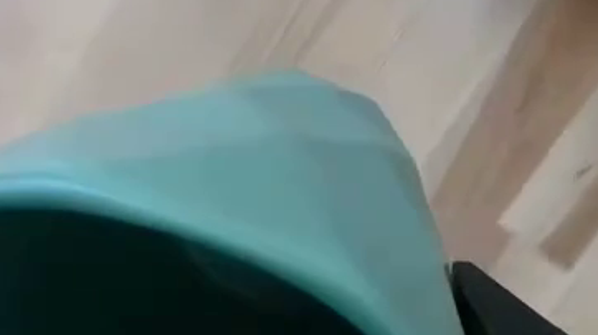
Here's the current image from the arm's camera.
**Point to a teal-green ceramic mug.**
(175, 223)

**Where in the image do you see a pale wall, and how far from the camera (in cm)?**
I can't spot any pale wall.

